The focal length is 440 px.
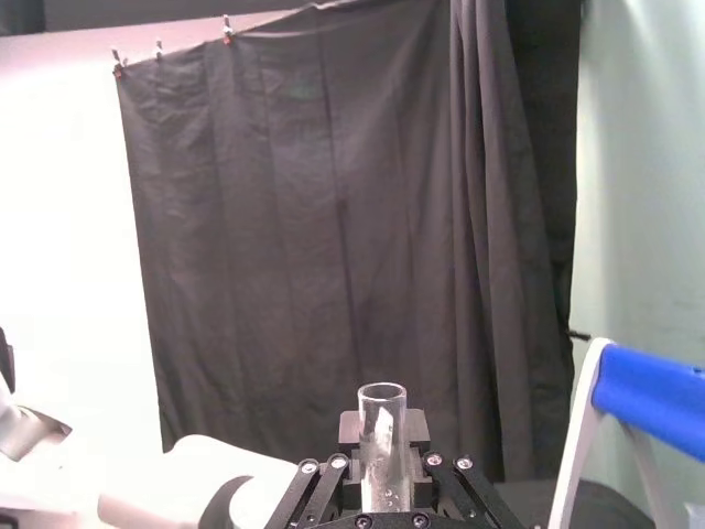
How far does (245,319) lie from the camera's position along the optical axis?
1322 mm

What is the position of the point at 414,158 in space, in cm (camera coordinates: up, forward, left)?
(31.6, 121.0, -16.1)

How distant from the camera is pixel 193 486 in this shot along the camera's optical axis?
16.22 inches

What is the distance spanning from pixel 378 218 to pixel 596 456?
3.094ft

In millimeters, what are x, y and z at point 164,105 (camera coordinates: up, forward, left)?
(539, 1395, 622)

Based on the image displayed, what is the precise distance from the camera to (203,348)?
135.3 cm

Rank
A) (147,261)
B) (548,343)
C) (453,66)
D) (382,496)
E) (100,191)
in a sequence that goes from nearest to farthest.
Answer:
(382,496)
(548,343)
(453,66)
(147,261)
(100,191)

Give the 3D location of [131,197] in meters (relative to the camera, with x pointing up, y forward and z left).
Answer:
(0.236, 1.378, 0.720)

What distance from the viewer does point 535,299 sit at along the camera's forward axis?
88.0cm

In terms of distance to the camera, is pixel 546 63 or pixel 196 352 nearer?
pixel 546 63

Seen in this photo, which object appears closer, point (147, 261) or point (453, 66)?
point (453, 66)

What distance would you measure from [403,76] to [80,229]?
167.0cm

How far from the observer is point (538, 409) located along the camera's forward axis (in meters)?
0.856

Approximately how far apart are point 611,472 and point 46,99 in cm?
289.8

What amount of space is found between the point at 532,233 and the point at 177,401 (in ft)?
3.659

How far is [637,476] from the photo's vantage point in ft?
3.561

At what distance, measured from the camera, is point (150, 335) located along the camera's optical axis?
1.326 m

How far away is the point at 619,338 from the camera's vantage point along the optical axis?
1.098 m

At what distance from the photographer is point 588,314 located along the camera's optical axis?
1241 millimetres

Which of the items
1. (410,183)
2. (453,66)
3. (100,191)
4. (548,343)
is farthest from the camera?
(100,191)

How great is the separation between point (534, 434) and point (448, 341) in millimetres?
321

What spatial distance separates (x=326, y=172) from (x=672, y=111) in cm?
82.4

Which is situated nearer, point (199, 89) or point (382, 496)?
point (382, 496)
